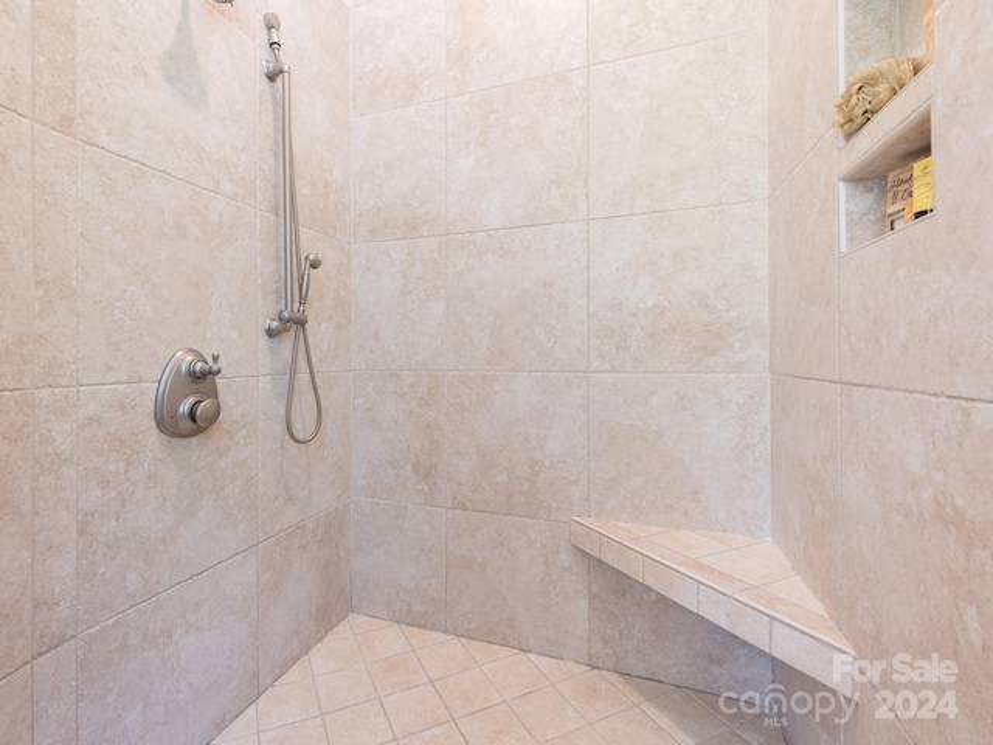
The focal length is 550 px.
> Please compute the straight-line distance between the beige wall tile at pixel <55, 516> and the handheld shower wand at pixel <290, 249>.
Roughly 796 millimetres in a straight line.
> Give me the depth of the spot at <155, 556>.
I'd estimate 1162 millimetres.
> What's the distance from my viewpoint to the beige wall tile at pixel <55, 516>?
Close to 995 millimetres.
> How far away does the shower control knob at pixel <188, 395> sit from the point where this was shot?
I'd estimate 1204 millimetres.
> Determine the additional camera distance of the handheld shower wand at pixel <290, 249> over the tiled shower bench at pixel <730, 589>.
322 millimetres farther.
